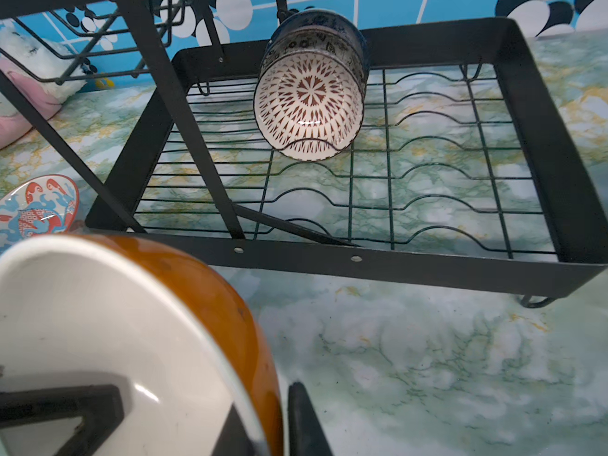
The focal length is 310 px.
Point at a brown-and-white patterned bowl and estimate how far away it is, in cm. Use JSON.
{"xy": [308, 111], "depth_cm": 34.2}
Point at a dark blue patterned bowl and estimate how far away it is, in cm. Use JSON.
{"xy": [319, 19], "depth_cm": 31.4}
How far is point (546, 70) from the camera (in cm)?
39.6
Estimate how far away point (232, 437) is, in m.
0.067
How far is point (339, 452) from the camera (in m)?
0.224
